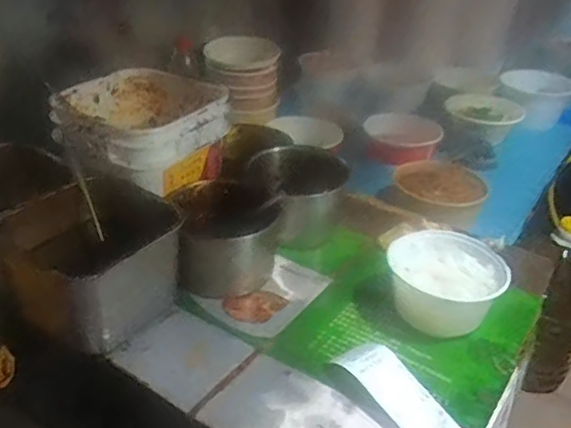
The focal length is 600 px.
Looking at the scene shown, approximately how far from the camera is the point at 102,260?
2.518ft

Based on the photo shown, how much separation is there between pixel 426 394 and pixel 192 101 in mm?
545

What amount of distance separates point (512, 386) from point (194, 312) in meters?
0.39

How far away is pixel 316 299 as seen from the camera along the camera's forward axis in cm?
78.2

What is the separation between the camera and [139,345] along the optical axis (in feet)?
2.25

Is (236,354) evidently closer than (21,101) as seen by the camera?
Yes

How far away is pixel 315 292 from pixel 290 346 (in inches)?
3.77

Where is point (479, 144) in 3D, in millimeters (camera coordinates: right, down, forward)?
(412, -149, 1298)

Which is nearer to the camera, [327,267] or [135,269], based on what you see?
[135,269]

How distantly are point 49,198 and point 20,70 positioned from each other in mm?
750

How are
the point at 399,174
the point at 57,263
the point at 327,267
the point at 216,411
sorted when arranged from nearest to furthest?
the point at 216,411 → the point at 57,263 → the point at 327,267 → the point at 399,174

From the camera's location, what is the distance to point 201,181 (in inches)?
33.23

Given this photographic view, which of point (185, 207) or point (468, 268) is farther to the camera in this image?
point (185, 207)

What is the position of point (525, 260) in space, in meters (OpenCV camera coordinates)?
(0.362, 0.071, 0.925)

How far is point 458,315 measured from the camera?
0.71 meters

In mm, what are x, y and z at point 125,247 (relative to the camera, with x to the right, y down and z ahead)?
(-204, 43, 757)

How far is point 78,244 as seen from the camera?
0.76m

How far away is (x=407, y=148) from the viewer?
52.67 inches

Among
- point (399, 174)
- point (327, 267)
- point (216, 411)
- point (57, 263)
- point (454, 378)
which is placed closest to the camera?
point (216, 411)

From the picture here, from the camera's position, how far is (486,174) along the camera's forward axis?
138.0 cm

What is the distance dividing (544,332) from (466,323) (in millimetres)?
1222

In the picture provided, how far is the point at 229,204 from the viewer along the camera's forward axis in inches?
34.29

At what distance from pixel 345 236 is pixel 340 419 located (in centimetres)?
33.9
